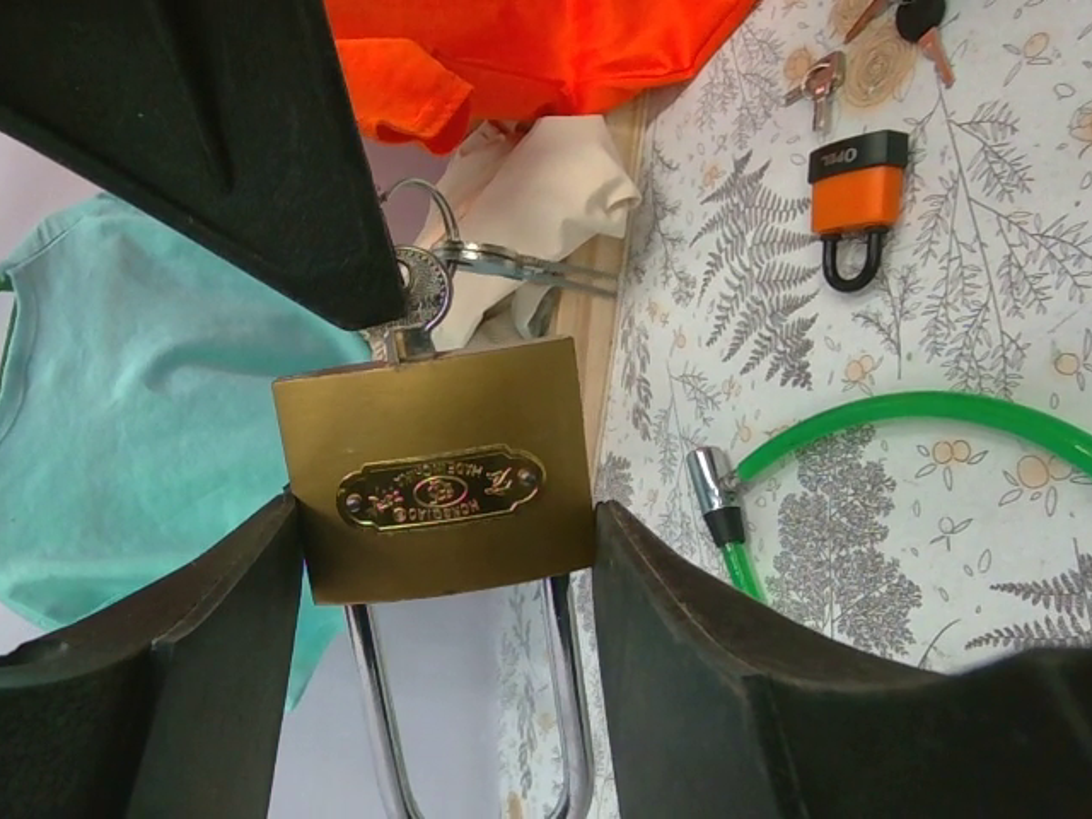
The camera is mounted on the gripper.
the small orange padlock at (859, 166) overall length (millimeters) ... 71
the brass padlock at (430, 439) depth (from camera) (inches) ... 5.3
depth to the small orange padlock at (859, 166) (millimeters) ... 343
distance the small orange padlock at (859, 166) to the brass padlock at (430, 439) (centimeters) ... 31.0
